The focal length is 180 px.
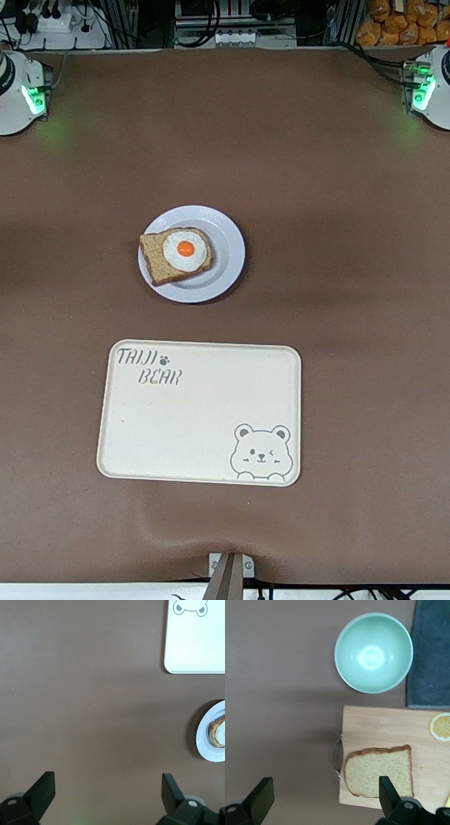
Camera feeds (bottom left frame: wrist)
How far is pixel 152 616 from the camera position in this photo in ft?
1.545

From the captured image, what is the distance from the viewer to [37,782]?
13.1 centimetres

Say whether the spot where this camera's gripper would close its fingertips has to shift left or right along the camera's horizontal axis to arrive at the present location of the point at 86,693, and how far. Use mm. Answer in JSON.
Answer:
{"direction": "left", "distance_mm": 64}

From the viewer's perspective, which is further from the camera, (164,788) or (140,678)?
(140,678)

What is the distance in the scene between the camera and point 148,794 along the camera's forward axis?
2.046 feet

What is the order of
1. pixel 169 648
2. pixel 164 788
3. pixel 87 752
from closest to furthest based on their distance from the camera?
1. pixel 164 788
2. pixel 169 648
3. pixel 87 752

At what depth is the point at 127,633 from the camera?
0.470 metres

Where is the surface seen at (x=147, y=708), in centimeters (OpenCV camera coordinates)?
(10.5, -1.3, 53.6)

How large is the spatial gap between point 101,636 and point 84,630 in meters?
0.045

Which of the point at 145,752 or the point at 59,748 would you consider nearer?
the point at 59,748

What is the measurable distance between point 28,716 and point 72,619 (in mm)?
265

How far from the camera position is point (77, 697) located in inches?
19.21

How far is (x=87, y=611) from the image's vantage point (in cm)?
43.9

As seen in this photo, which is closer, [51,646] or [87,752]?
[51,646]

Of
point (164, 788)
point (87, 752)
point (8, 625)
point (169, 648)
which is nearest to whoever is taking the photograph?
point (164, 788)

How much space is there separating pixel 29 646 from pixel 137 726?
35.2cm

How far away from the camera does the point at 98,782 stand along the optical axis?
0.570 metres

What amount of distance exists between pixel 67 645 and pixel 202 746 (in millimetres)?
504

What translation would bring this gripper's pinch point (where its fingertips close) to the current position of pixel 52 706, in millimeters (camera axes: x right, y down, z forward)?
(-153, -79, 318)

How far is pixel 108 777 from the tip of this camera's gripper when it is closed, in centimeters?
43.2

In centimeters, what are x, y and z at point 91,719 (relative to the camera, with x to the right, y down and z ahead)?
(-5.8, 2.0, 51.2)

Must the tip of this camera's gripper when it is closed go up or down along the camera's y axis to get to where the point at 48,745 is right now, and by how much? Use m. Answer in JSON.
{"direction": "down", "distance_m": 0.029}

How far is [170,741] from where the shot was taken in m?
0.584

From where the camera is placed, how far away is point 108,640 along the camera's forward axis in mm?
466

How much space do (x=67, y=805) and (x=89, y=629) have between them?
0.515 meters

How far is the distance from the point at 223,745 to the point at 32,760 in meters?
0.597

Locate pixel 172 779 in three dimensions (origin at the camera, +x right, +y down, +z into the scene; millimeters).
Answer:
(46, 51, 136)
